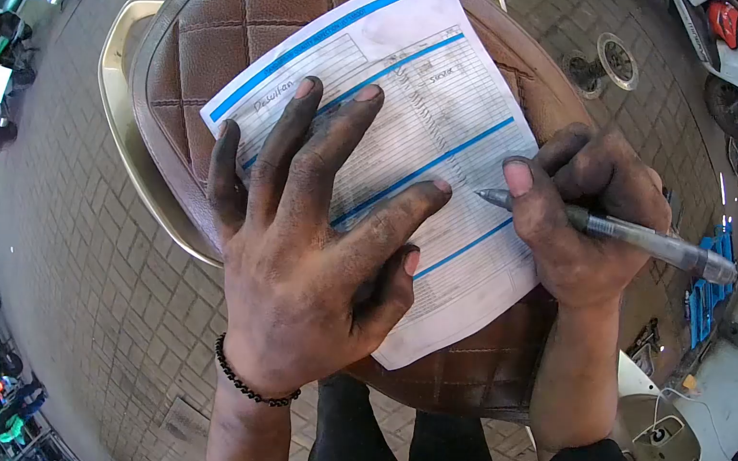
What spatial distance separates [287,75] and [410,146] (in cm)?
7.3

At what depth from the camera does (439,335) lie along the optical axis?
0.602ft

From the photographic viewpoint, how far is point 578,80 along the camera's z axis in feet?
2.710

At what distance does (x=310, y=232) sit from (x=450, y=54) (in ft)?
0.374

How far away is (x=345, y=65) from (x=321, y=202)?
0.071m

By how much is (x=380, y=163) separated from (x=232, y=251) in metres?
0.088

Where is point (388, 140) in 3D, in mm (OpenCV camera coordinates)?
(10, -45, 143)

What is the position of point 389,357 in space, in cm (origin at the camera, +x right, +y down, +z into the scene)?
(1.4, 8.7, 18.9)

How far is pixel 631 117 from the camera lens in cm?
84.6

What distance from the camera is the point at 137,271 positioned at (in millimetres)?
1058

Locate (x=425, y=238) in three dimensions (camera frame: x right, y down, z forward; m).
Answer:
(0.030, 0.004, 0.158)

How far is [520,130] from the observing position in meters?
0.141

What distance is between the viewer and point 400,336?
18.1 centimetres

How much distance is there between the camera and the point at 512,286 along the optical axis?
6.93 inches

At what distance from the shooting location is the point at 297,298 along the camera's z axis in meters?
0.120

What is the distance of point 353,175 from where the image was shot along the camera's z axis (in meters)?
0.147
